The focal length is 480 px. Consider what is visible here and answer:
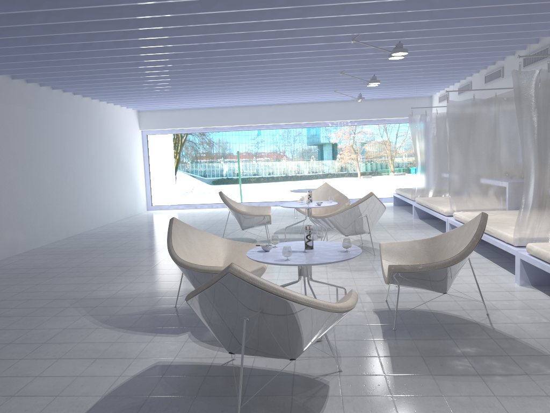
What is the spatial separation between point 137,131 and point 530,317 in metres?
9.95

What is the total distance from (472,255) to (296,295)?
13.1 feet

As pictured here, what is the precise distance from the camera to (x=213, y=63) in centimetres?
650

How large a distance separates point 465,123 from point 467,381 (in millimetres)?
4496

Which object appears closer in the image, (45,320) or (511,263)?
(45,320)

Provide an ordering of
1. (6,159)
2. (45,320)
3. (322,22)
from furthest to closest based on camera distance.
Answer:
(6,159) → (322,22) → (45,320)

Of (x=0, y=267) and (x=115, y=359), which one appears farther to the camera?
(x=0, y=267)

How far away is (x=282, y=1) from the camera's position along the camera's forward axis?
3983mm

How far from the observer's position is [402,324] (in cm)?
338

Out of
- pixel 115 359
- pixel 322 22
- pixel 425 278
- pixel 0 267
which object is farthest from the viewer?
pixel 0 267

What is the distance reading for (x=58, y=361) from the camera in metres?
2.98

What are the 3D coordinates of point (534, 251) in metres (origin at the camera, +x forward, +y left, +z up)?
(3.89, -2.12, -0.37)

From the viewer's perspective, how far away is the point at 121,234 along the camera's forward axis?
8.22m

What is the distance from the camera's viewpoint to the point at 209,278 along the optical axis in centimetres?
339

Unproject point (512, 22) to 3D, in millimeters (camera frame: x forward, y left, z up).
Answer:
(4839, -2409, 1869)

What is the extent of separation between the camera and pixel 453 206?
20.7 ft

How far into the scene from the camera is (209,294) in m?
2.21

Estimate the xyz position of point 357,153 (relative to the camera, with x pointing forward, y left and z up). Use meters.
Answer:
(13.08, -2.28, 1.45)

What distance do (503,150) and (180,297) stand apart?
4584 millimetres

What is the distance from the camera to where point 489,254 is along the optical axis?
216 inches

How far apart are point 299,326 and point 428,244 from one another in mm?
1991

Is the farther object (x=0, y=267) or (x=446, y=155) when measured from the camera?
(x=446, y=155)

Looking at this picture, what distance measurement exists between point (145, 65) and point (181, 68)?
1.70 feet
